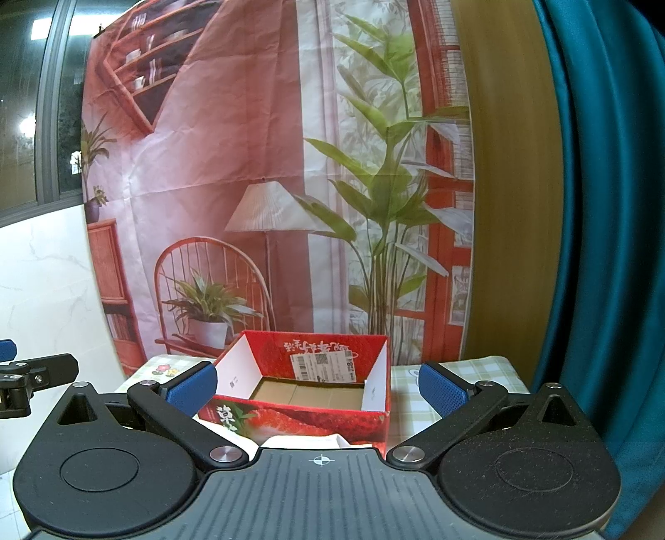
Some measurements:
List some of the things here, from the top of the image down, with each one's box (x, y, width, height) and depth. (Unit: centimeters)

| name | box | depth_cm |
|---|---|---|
| printed backdrop curtain | [80, 0, 395, 374] | 67.6 |
| red cardboard box | [199, 331, 191, 123] | 65.5 |

